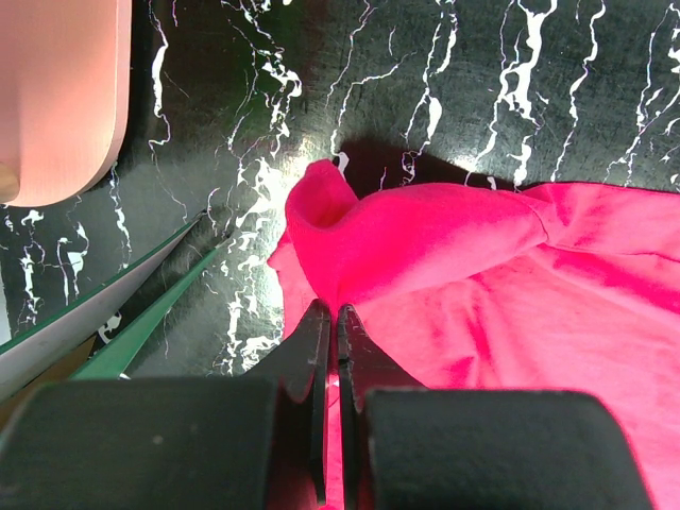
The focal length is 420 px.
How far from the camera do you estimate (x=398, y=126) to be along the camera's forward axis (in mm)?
290

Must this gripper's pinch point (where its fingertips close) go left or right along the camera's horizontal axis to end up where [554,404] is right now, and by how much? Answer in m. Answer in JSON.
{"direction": "right", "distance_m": 0.019}

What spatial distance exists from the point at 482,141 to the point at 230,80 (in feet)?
0.60

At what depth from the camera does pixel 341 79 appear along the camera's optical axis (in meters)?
0.28

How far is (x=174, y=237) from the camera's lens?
0.29m

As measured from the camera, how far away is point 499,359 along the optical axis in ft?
1.07

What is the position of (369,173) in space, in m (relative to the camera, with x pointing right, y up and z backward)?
(0.020, 0.062, -0.303)

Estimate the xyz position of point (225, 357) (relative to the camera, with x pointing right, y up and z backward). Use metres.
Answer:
(-0.105, -0.090, -0.376)

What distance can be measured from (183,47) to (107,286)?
0.18 m

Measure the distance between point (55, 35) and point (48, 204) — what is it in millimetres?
117

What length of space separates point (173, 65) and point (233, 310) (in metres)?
0.20

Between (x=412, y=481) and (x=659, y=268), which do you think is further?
(x=659, y=268)

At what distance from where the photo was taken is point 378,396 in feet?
0.11

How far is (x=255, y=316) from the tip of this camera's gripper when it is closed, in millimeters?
222

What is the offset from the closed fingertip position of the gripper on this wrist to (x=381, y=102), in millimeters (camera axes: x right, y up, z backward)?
(30, 127, -136)

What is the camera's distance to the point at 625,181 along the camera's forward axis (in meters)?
0.29

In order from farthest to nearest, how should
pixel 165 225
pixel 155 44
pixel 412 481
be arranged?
pixel 165 225 → pixel 155 44 → pixel 412 481

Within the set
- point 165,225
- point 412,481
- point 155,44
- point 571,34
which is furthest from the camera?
point 165,225

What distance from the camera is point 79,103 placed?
28.1 centimetres

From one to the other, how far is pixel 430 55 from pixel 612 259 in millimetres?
192

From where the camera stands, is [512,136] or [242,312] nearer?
[512,136]

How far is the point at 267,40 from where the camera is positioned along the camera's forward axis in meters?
0.28

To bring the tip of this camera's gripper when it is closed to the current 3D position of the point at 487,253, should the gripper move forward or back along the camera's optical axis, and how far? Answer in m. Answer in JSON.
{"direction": "forward", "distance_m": 0.115}

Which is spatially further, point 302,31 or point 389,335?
point 389,335

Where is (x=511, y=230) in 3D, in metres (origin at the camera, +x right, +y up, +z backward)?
(0.110, 0.019, -0.267)

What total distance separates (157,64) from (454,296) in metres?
0.28

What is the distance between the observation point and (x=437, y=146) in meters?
0.29
